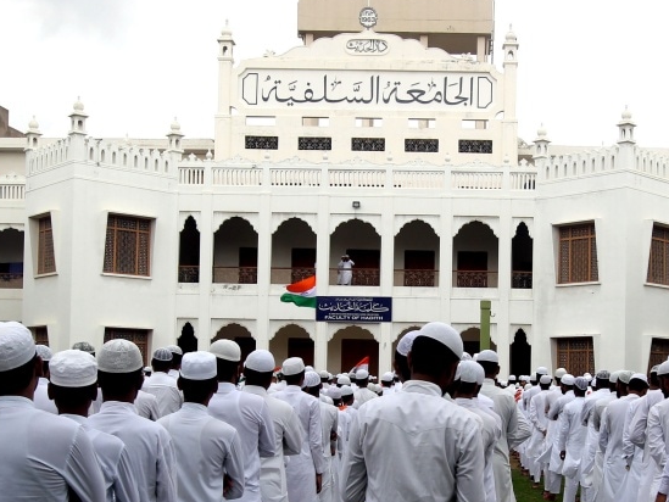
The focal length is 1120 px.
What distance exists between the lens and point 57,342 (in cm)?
2650

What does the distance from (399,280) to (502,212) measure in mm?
3297

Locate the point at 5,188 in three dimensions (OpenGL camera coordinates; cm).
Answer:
(-843, 160, -3005)

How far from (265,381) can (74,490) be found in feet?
12.0

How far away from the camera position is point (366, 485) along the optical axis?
4345 millimetres

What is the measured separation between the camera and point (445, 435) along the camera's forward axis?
4.11 meters

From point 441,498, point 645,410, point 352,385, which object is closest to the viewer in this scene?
point 441,498

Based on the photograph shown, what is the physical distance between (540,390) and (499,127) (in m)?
16.1

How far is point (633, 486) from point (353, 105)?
24.9m

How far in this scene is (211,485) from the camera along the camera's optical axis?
5.48m

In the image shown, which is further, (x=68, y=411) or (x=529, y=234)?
(x=529, y=234)

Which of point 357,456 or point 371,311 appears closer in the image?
point 357,456

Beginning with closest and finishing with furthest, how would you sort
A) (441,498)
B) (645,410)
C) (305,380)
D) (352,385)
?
(441,498)
(645,410)
(305,380)
(352,385)

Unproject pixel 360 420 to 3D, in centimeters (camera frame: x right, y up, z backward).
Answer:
(10, -66, -436)

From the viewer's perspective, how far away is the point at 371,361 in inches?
1135

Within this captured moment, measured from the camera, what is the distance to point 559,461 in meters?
14.3

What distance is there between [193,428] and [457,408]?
1.77 meters

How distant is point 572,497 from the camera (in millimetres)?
14190

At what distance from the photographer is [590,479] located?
11623 millimetres

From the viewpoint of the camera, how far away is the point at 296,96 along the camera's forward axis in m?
33.2

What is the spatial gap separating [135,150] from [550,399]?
49.1 feet

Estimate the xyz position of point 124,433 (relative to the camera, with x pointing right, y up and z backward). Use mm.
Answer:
(-828, -726, -4544)

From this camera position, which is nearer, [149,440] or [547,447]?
[149,440]
